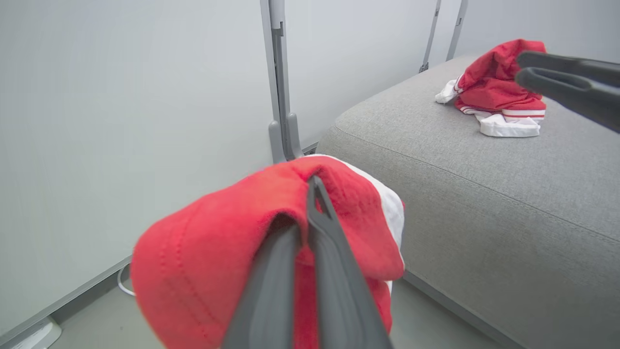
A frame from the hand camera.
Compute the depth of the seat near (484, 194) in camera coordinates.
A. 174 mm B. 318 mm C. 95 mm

B

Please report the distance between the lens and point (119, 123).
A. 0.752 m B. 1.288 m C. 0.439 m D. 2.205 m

C

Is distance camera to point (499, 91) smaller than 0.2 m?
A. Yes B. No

B

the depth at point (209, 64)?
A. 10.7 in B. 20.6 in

B

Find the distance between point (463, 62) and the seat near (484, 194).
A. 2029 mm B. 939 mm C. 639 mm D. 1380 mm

C

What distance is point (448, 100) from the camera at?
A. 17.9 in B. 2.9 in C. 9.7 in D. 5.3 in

A

